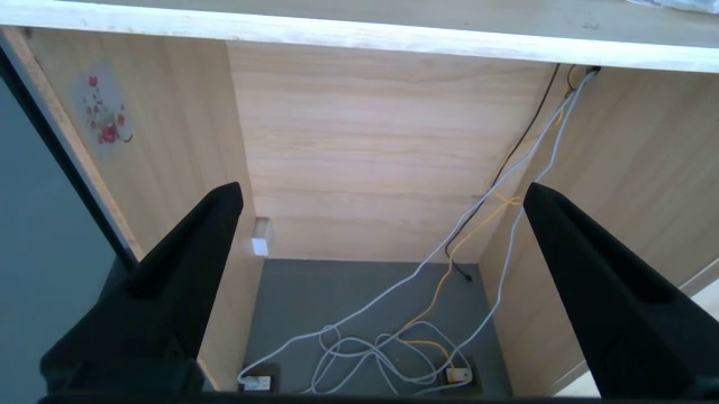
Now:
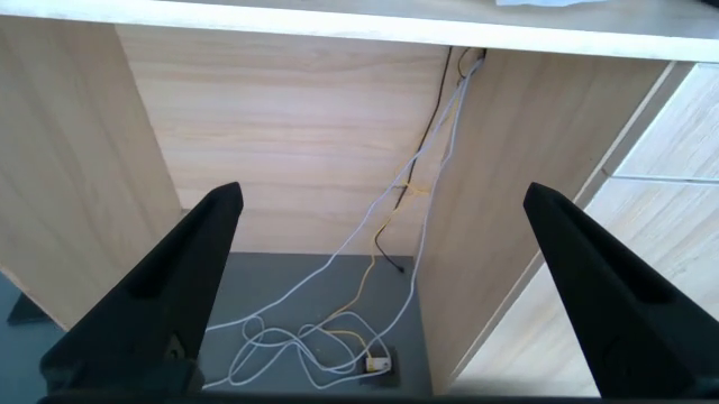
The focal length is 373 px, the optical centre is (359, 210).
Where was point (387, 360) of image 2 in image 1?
[467, 371]
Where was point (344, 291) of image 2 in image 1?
[415, 299]
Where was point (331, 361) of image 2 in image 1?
[413, 372]
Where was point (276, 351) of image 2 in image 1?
[357, 361]
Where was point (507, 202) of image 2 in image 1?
[643, 219]
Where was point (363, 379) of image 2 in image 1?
[444, 391]
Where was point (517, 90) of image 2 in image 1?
[659, 106]
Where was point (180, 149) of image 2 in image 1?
[266, 159]
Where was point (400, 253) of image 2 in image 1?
[467, 260]
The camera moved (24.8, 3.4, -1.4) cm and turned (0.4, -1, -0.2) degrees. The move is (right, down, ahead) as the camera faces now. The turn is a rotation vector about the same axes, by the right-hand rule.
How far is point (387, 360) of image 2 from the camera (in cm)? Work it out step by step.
In image 1: (467, 371)
Lens distortion: small
With the camera's turn undone = (467, 371) rotated by (-0.4, 1, 0.2) degrees = (474, 375)
Parallax in x = 474 - 387 = 87 px
Pixels from centre = 474 - 359 = 115 px
Depth = (focal length * move right - pixels from centre * move ahead) / parallax = (373 * 24.8 - 115 * (-1.4)) / 87 = (9250.4 - (-161)) / 87 = 9411.4 / 87 = 108.2 cm
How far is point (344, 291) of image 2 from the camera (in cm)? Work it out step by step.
In image 1: (415, 299)
Lens distortion: small
With the camera's turn undone = (415, 299) rotated by (-0.4, 1, 0.2) degrees = (421, 302)
Parallax in x = 421 - 344 = 77 px
Pixels from centre = 421 - 359 = 62 px
Depth = (focal length * move right - pixels from centre * move ahead) / parallax = (373 * 24.8 - 62 * (-1.4)) / 77 = (9250.4 - (-86.8)) / 77 = 9337.2 / 77 = 121.3 cm
